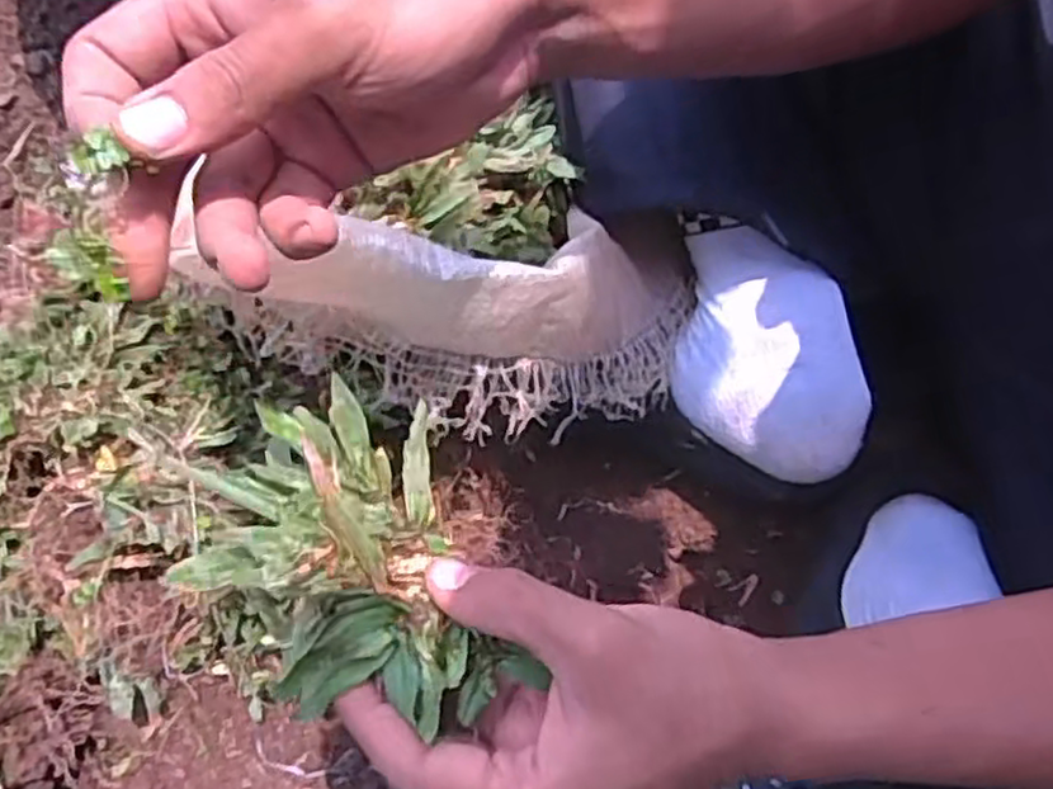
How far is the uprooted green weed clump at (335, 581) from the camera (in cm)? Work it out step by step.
Opposite edges: (274, 410), (430, 742)
Real size ≈ 12.1 cm
Size in pixels = √((430 - 274)² + (742 - 410)²) = 367 px
Focal length ≈ 890 px
Depth = focal length · real size / size in pixels = 890 · 12.1 / 367 = 29.3 cm
